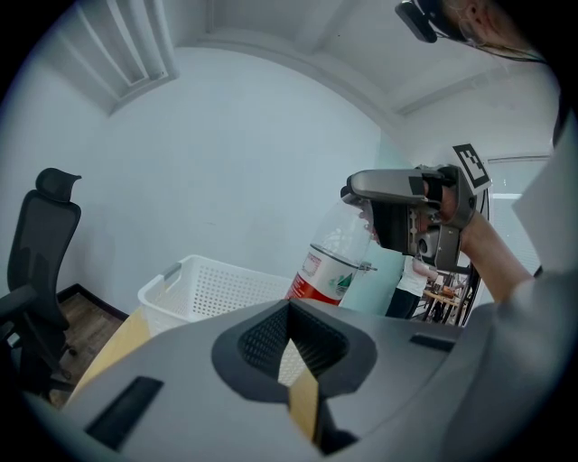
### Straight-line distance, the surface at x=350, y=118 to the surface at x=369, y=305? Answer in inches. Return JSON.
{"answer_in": 73.4}

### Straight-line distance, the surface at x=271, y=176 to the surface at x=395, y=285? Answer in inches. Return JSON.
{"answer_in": 68.3}

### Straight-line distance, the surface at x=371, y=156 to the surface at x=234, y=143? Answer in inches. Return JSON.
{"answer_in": 49.0}

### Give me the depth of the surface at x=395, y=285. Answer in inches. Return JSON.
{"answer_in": 50.9}

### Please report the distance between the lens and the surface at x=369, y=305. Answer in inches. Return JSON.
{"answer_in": 46.0}

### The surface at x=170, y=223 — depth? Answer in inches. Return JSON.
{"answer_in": 26.0}

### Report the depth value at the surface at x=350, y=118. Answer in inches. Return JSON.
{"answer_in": 40.3}

